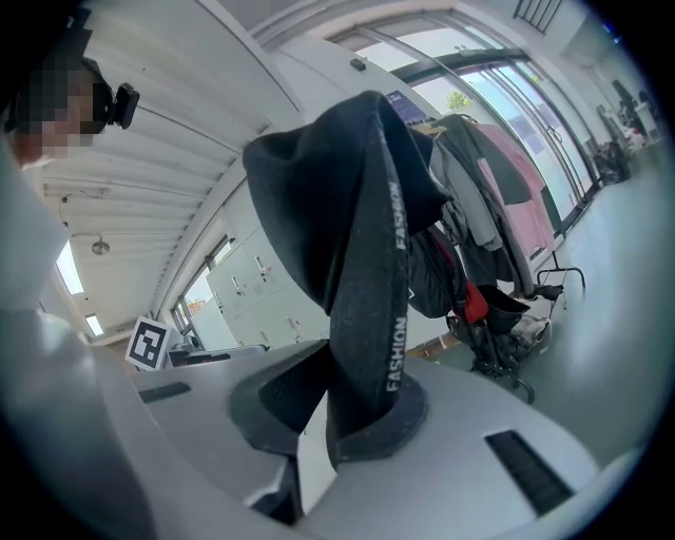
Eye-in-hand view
- the coat rack near (475, 191) distance from viewpoint: 20 inches
- point (194, 226) z-depth: 66 inches
- nearer the camera, point (478, 271) or point (436, 340): Point (478, 271)
- distance from camera to point (218, 329): 92 inches
- point (437, 132) vs point (234, 296) farther: Point (234, 296)
- the coat rack near (475, 191)–point (234, 296) distance: 62 inches
- measured depth of point (250, 131): 46 inches
